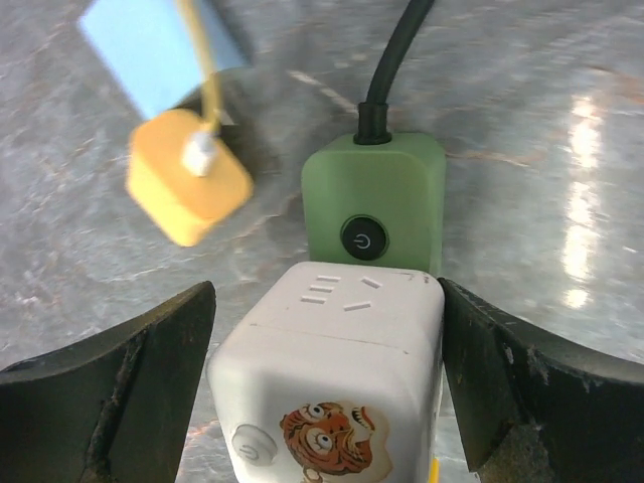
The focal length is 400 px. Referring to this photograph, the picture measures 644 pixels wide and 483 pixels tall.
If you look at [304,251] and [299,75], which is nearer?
[299,75]

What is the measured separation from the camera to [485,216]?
154mm

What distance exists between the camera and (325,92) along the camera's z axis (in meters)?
0.151

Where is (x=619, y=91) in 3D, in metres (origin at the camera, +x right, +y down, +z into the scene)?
(0.094, -0.049, 0.125)

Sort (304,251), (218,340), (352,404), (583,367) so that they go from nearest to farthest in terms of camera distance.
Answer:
(583,367) → (352,404) → (304,251) → (218,340)

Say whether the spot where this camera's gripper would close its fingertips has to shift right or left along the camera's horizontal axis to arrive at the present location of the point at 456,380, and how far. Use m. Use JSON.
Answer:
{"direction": "right", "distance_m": 0.042}

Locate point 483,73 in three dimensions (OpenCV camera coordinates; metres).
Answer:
(0.053, -0.058, 0.134)

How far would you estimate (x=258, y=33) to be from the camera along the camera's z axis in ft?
0.488

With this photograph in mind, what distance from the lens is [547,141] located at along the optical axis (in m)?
0.137

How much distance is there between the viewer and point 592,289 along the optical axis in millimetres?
154

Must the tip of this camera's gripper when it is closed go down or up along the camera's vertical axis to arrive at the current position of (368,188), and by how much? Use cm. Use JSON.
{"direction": "up", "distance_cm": 3.6}

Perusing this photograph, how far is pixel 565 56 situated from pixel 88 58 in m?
0.190

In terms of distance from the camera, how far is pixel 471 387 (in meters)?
0.111

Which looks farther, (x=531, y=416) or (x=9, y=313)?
(x=9, y=313)

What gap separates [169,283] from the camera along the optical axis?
217 millimetres

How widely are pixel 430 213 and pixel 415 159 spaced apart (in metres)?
0.018

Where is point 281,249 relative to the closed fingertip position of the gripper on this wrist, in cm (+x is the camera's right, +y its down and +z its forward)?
(-2.0, -1.6, 3.7)

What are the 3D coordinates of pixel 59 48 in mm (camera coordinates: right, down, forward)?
(-120, -87, 175)

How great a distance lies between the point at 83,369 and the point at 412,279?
9.2cm

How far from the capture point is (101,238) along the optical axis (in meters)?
0.217

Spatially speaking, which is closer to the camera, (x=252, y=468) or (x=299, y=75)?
(x=252, y=468)

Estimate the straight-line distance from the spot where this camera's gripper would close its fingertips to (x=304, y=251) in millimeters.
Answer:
38

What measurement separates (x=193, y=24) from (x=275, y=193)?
2.80 inches

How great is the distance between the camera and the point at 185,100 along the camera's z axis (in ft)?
0.474

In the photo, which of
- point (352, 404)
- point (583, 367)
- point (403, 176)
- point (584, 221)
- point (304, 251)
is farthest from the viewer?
point (304, 251)

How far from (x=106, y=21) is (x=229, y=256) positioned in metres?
0.107
